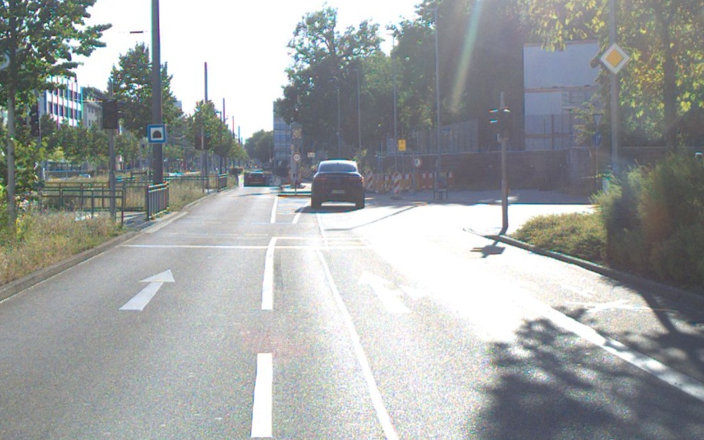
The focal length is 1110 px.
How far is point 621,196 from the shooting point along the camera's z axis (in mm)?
17875

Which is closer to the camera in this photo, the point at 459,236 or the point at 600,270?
the point at 600,270

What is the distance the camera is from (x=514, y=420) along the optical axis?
6.94 meters

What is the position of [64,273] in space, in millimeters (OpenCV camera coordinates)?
(-4156, 730, 16171)

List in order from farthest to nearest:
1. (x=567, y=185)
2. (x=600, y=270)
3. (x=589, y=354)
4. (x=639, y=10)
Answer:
(x=567, y=185) > (x=639, y=10) > (x=600, y=270) > (x=589, y=354)

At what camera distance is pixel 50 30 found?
2015 centimetres

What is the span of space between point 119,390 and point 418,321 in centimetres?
437

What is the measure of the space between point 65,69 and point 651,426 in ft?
48.5

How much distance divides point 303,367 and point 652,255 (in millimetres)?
8457

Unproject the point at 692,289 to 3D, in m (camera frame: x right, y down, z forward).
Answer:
(4.25, 0.82, 13.93)

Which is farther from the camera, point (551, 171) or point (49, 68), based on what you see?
point (551, 171)

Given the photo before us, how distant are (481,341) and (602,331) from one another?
147 centimetres

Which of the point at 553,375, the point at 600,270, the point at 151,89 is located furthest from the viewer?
the point at 151,89

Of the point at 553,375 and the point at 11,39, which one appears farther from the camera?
the point at 11,39

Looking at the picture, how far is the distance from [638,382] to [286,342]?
3.18m

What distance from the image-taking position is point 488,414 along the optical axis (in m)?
7.09

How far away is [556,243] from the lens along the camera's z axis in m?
20.6

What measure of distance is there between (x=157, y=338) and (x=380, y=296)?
4.17 metres

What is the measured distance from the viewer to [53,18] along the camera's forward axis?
66.2ft

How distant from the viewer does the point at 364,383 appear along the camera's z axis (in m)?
8.13

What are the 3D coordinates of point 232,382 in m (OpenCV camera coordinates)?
(-0.86, 1.12, 8.13)

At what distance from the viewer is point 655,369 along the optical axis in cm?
880

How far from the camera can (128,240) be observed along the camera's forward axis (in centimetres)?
2357
